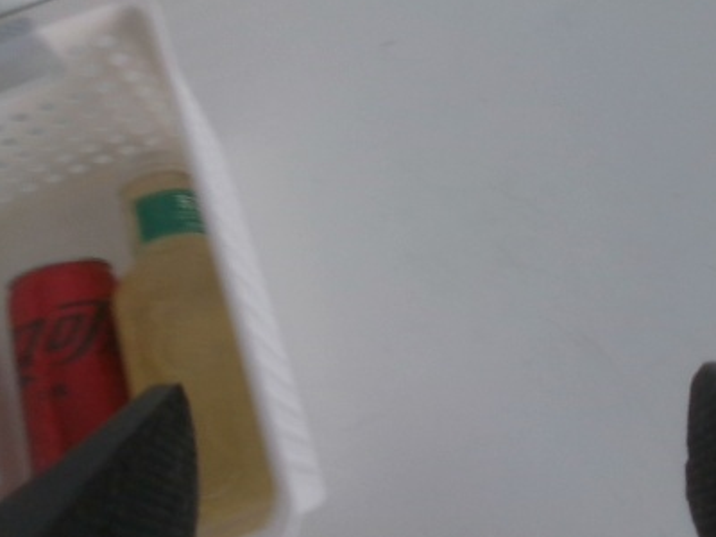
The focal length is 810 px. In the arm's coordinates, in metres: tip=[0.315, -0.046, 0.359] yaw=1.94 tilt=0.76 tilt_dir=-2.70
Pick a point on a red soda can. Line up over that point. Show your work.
Red soda can: pixel (70, 360)
Going straight down, the gripper lands at: (497, 511)
Offset right in the picture ~ -0.197 m
Offset up in the picture ~ 0.075 m
Picture right, in the arm's axes = (cos(yaw), sin(yaw)) = (cos(1.94), sin(1.94)) = (-0.361, 0.933)
Picture up, in the arm's axes = (-sin(yaw), cos(yaw)) = (-0.933, -0.361)
Move = offset right * picture right + offset up * picture up = -0.197 * (-0.361, 0.933) + 0.075 * (-0.933, -0.361) = (0.001, -0.211) m
New position = tip + move = (0.315, -0.046) + (0.001, -0.211) = (0.316, -0.257) m
Length of the move = sqrt(0.001**2 + (-0.211)**2) = 0.211 m
Lined up before moving (within 0.02 m)? 0.211 >= 0.02, so no
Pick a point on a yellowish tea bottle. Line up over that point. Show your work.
Yellowish tea bottle: pixel (181, 351)
Going straight down, the gripper lands at: (497, 511)
Offset right in the picture ~ -0.139 m
Offset up in the picture ~ 0.073 m
Picture right, in the arm's axes = (cos(yaw), sin(yaw)) = (cos(1.94), sin(1.94)) = (-0.361, 0.933)
Picture up, in the arm's axes = (-sin(yaw), cos(yaw)) = (-0.933, -0.361)
Move = offset right * picture right + offset up * picture up = -0.139 * (-0.361, 0.933) + 0.073 * (-0.933, -0.361) = (-0.018, -0.156) m
New position = tip + move = (0.315, -0.046) + (-0.018, -0.156) = (0.297, -0.202) m
Length of the move = sqrt((-0.018)**2 + (-0.156)**2) = 0.157 m
Lined up before moving (within 0.02 m)? 0.157 >= 0.02, so no
